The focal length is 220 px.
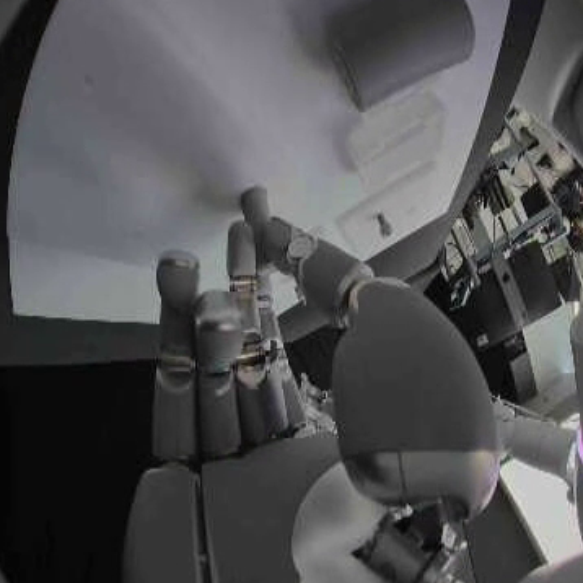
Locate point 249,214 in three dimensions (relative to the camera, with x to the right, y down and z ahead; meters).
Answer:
(-0.026, -0.039, 0.135)

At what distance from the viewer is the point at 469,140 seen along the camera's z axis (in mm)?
152

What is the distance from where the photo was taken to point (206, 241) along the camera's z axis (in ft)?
0.554

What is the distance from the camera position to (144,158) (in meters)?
0.093

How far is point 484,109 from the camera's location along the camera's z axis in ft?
0.404

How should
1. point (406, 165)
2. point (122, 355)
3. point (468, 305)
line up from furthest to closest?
point (468, 305)
point (122, 355)
point (406, 165)

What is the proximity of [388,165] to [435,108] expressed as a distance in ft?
0.177

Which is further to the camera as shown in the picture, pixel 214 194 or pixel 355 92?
pixel 214 194

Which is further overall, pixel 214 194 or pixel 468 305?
pixel 468 305

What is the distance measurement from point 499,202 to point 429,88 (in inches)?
54.04

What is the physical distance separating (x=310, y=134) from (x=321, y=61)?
3.9cm

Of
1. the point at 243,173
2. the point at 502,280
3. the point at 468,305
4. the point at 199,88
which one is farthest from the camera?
the point at 468,305

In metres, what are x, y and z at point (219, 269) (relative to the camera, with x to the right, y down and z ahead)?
(-0.071, -0.018, 0.210)

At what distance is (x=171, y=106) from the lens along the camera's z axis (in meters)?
0.080

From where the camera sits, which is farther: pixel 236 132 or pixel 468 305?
pixel 468 305

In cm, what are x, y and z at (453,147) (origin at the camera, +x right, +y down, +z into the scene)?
(15.0, -11.3, 15.7)

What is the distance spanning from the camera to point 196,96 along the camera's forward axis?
0.081 m

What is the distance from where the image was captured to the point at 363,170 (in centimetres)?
15.9

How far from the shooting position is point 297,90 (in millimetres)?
95

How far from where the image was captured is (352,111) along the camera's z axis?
0.112m

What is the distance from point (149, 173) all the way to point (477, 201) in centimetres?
143.7

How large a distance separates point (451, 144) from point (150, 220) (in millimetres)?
250

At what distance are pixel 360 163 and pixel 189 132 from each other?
0.119m
